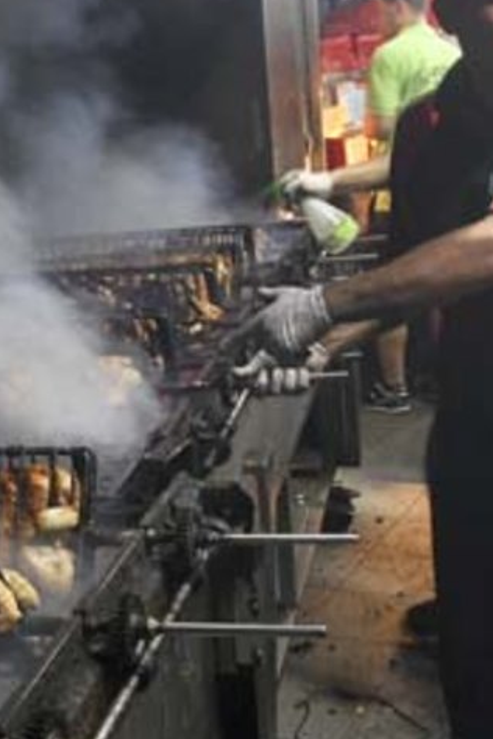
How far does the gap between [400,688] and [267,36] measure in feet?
9.51

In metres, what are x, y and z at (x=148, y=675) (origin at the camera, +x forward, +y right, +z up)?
(1.70, -0.15, -0.46)

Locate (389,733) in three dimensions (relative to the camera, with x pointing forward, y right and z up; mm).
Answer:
(3805, 476, -1211)

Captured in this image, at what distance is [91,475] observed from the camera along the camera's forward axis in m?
2.08

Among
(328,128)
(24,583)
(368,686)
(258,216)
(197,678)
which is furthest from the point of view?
(328,128)

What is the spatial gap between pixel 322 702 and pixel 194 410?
182cm

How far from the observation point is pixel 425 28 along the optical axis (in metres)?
7.05

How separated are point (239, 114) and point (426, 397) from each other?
2806 mm

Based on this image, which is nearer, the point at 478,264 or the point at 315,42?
the point at 478,264

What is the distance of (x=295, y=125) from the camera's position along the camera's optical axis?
5.90 meters

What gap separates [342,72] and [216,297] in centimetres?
616

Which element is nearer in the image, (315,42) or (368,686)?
(368,686)

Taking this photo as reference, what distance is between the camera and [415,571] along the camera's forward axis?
196 inches

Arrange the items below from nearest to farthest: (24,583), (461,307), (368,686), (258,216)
(24,583), (461,307), (368,686), (258,216)

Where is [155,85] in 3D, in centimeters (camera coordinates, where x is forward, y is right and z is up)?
(529, -42, 129)

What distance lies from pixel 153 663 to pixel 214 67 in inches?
156

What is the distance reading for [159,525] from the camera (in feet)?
6.57

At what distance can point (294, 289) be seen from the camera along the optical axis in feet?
10.00

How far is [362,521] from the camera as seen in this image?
5.57 metres

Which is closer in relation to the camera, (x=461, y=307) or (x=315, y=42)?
(x=461, y=307)

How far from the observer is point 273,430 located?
134 inches

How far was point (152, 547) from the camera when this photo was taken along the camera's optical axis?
196 cm

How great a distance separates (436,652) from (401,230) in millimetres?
1895
